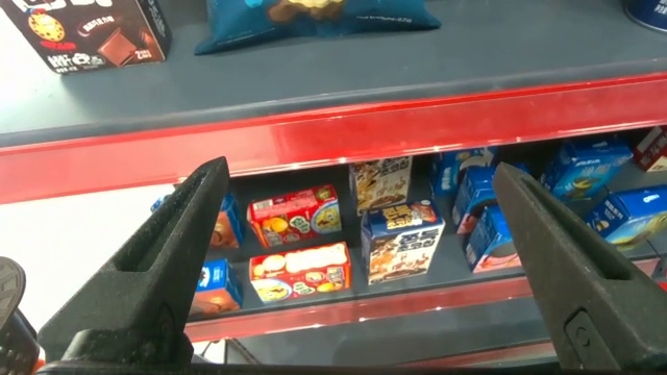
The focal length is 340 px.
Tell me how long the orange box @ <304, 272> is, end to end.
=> Around 15.5 centimetres
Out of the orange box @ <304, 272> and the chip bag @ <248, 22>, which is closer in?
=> The chip bag
